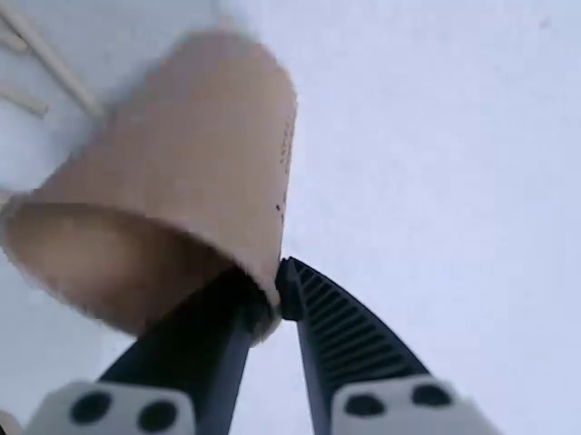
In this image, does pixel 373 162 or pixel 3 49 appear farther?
pixel 373 162

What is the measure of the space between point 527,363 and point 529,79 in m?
0.188

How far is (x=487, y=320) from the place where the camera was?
26.2cm

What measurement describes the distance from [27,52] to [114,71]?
3.3 centimetres

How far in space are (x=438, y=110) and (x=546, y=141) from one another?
7.0 centimetres

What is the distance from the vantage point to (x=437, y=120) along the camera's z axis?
212 mm

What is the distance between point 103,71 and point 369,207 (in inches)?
5.53

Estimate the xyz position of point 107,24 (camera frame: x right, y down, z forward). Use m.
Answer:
(-0.078, -0.079, 0.167)

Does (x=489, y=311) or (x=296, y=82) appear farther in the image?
(x=489, y=311)

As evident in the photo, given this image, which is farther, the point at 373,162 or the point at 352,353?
the point at 373,162

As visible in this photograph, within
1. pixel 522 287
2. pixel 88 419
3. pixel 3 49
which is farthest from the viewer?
pixel 522 287

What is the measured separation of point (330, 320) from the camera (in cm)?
10.6

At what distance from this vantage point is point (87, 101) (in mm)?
175

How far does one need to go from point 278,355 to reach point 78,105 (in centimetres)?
16.4

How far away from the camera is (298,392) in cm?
25.0

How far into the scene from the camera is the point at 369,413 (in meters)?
0.076

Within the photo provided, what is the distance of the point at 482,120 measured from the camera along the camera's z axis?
0.712ft

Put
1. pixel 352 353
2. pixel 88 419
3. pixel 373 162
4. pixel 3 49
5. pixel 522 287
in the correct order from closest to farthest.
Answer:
pixel 88 419 < pixel 352 353 < pixel 3 49 < pixel 373 162 < pixel 522 287

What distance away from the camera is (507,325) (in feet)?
0.875

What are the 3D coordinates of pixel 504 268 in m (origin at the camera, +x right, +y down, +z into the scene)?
(0.125, 0.031, 0.252)

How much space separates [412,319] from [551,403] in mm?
145

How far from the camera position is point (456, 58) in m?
0.203

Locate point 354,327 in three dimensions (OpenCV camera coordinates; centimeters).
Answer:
(1.4, 2.8, 10.3)
